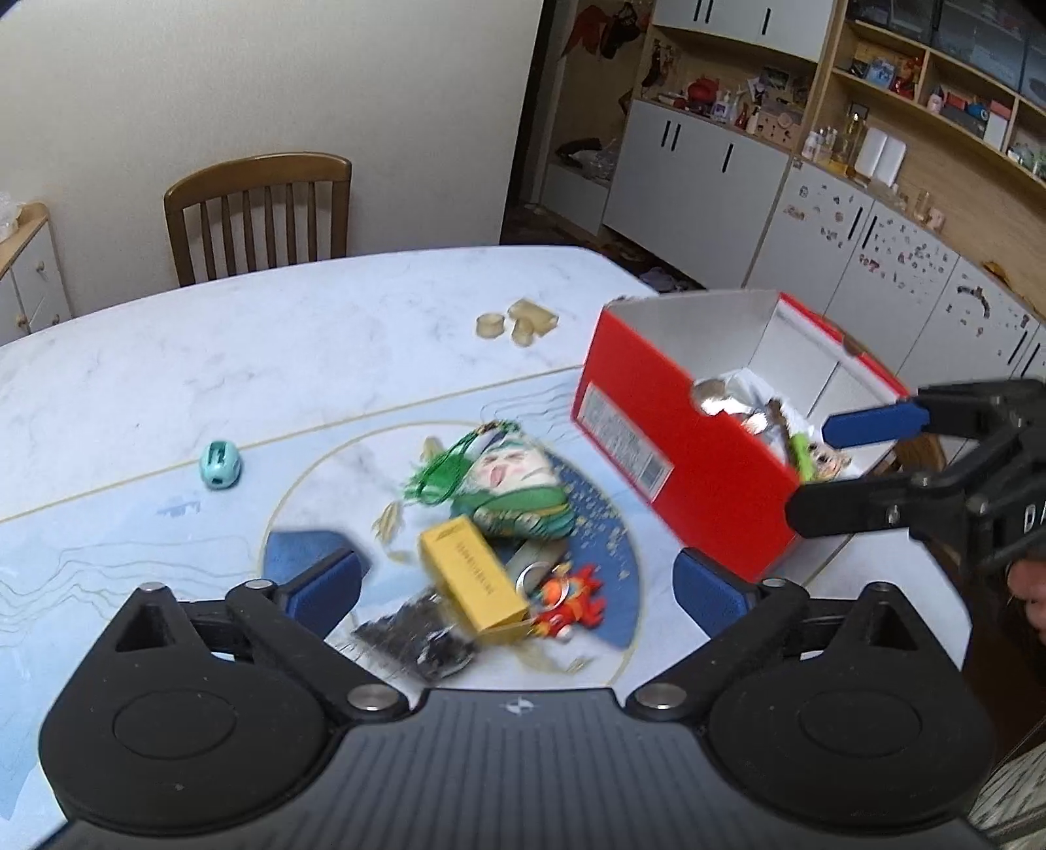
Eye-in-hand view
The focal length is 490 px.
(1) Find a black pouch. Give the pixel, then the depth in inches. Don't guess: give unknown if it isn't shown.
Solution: (412, 637), 9.2 inches
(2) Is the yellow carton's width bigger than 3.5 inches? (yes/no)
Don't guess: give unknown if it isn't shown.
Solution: No
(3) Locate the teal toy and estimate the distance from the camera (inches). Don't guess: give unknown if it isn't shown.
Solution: (220, 465), 11.6 inches
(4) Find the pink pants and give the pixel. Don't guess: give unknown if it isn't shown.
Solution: unknown
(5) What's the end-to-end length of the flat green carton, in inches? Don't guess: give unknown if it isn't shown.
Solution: unknown
